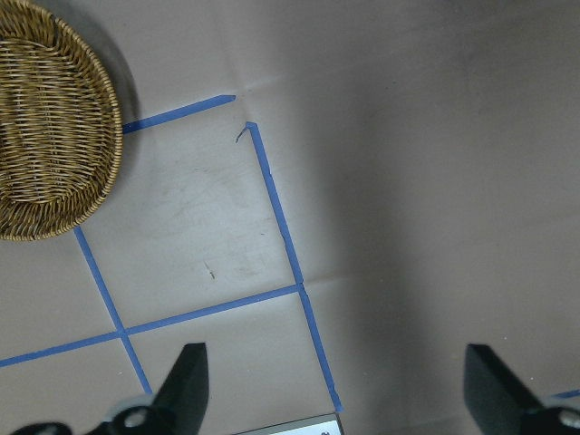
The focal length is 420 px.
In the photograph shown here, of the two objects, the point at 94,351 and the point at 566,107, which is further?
the point at 94,351

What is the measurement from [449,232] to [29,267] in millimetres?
517

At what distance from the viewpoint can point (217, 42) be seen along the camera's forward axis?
446 mm

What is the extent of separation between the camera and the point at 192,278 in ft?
1.734

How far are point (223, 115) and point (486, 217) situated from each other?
328 millimetres

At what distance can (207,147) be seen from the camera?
480 mm

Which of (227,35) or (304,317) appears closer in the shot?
(227,35)

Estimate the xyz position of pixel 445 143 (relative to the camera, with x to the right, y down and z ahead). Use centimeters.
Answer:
(16.6, -8.2, 47.6)

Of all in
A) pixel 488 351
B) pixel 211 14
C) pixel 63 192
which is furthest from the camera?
pixel 63 192

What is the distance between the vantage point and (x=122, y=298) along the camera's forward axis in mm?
538

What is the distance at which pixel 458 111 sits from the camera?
0.465 metres

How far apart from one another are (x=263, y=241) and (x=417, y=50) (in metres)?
0.274

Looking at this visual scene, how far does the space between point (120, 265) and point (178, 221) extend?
0.096 m

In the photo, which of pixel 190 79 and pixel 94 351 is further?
pixel 94 351

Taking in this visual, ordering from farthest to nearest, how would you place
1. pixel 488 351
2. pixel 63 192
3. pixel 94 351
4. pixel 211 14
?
1. pixel 94 351
2. pixel 63 192
3. pixel 211 14
4. pixel 488 351

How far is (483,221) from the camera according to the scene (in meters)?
0.503

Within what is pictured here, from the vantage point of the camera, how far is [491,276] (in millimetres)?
524

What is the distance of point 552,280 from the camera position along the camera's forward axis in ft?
1.723

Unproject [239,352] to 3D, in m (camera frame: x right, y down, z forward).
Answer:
(-0.077, 0.179, 0.559)

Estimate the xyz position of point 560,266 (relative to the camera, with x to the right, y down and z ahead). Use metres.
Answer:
(0.324, 0.062, 0.520)

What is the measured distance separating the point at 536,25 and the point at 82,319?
2.078 ft

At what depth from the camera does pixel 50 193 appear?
1.614ft

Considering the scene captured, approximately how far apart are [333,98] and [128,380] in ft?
1.496
